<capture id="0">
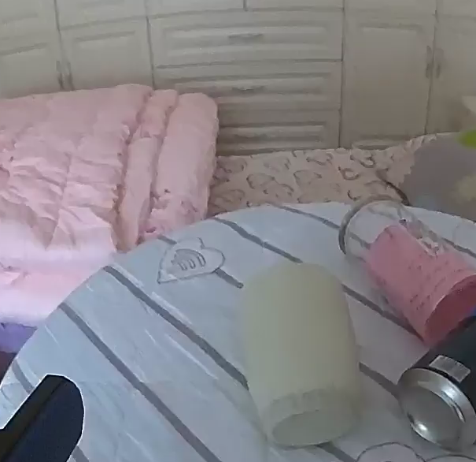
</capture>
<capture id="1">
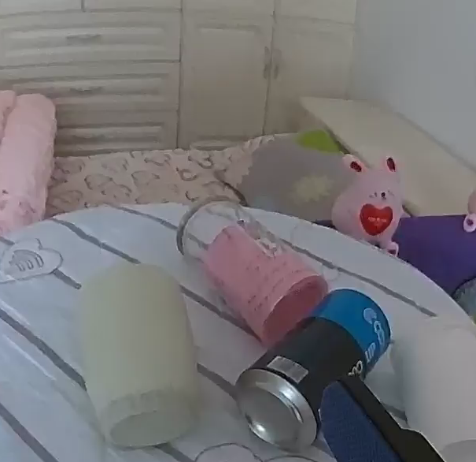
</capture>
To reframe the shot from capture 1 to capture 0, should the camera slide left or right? left
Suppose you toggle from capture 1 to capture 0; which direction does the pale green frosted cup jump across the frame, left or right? right
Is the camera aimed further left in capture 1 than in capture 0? no
